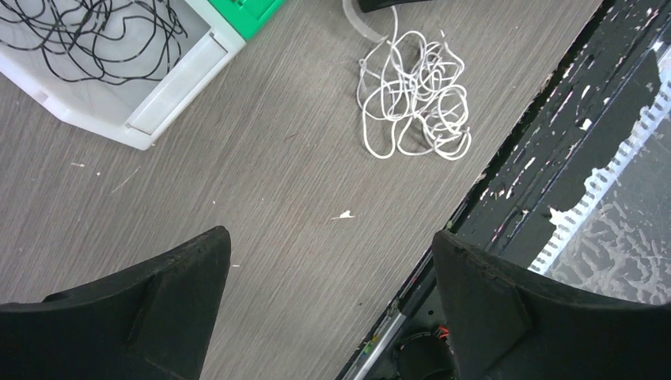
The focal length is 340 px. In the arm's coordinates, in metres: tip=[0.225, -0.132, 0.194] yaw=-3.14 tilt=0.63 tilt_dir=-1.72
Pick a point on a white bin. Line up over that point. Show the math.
White bin: at (129, 111)
Spot straight below the gripper: (310, 163)
Error right in the picture ≈ -0.146 m
Error up in the picture ≈ 0.049 m
Picture right, in the arm's axes = (cos(yaw), sin(yaw)) = (cos(-3.14), sin(-3.14)) = (-1.000, -0.002)
Picture up, in the arm's axes = (-sin(yaw), cos(yaw)) = (0.002, -1.000)
Move = error right × picture right + error up × picture up = -0.146 × (-1.000, -0.002) + 0.049 × (0.002, -1.000) = (0.146, -0.049) m
Target = tip + move = (0.225, -0.132) + (0.146, -0.049) = (0.371, -0.181) m
Length of the move = √(0.146² + (-0.049)²) = 0.154 m
Lined up before the move (within 0.02 m)? 0.154 ≥ 0.02, so no
